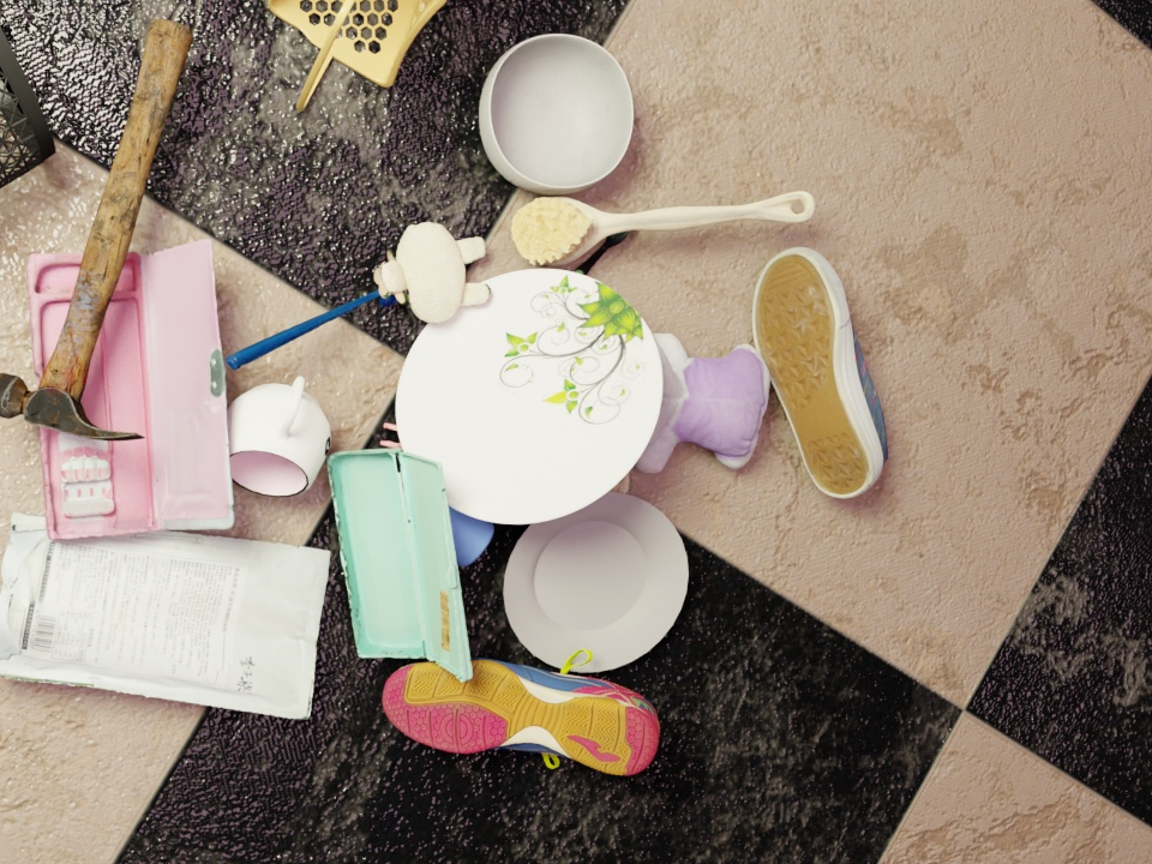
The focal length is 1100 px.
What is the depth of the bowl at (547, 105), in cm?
95.6
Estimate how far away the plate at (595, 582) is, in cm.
100.4
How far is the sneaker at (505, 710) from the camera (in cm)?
98.0
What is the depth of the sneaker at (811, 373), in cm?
102.9
